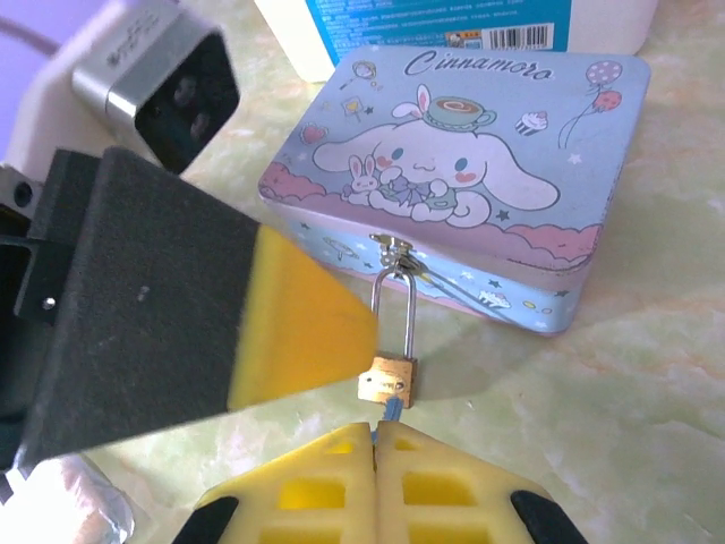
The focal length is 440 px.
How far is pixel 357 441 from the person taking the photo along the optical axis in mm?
81

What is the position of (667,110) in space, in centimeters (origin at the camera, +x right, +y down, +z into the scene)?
(19.4, -10.4, 28.1)

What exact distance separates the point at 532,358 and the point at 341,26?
0.904ft

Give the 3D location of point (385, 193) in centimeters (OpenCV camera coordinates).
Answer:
(1.0, -3.9, 21.7)

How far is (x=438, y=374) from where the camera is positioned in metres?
0.241

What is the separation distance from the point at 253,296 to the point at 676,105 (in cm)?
31.7

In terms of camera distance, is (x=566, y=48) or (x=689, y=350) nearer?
(x=689, y=350)

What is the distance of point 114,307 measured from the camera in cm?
7.5

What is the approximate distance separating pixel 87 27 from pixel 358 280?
19.0 cm

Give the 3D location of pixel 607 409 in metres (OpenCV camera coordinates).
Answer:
(0.115, 0.065, 0.209)

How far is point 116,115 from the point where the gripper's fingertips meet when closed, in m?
0.118

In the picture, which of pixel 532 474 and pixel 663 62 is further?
pixel 663 62

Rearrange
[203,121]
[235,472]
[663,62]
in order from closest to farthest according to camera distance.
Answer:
[203,121]
[235,472]
[663,62]

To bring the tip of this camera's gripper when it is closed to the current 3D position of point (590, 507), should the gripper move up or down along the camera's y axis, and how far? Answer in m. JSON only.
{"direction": "down", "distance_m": 0.067}

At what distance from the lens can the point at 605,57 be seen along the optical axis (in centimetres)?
21.7

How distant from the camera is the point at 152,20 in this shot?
0.134 meters

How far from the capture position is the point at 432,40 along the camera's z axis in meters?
0.324

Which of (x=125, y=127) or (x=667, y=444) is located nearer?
(x=125, y=127)

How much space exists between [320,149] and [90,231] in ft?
0.597

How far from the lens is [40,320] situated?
0.261 ft

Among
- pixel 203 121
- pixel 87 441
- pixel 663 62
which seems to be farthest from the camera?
pixel 663 62

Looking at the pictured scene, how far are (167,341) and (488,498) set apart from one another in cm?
5.7

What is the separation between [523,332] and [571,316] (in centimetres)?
2.6

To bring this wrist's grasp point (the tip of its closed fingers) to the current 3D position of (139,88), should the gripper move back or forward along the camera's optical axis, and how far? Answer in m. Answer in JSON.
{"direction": "forward", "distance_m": 0.035}

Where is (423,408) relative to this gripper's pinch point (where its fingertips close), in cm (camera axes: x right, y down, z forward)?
(2.9, 3.6, 14.2)

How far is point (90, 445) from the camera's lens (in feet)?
0.231

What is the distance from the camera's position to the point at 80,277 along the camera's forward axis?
0.075 m
